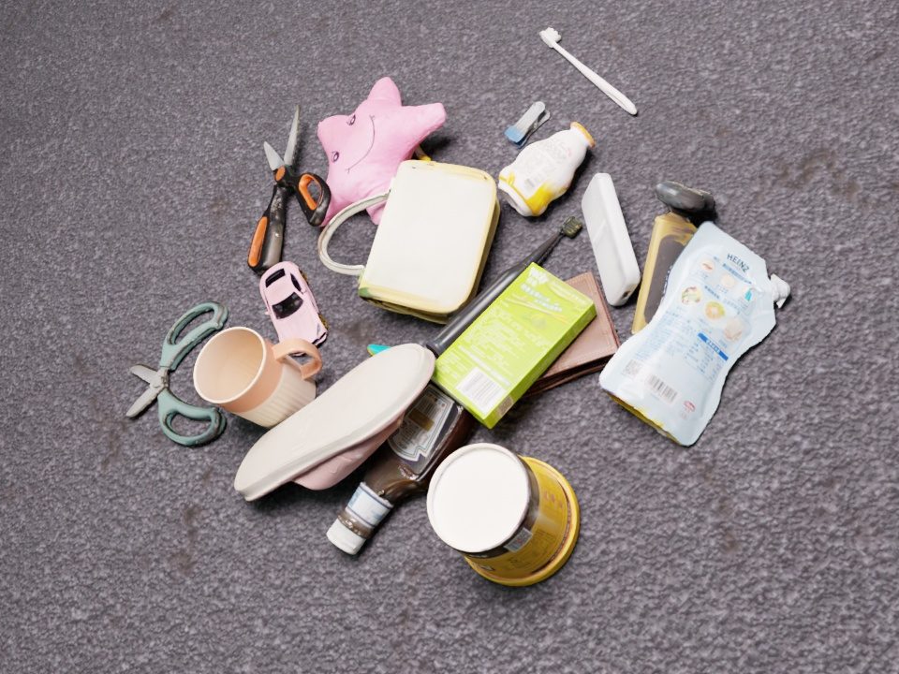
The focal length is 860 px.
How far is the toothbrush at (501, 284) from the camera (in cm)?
88.5
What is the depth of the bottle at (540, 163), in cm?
91.9
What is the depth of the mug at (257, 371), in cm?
90.6
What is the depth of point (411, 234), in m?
0.891
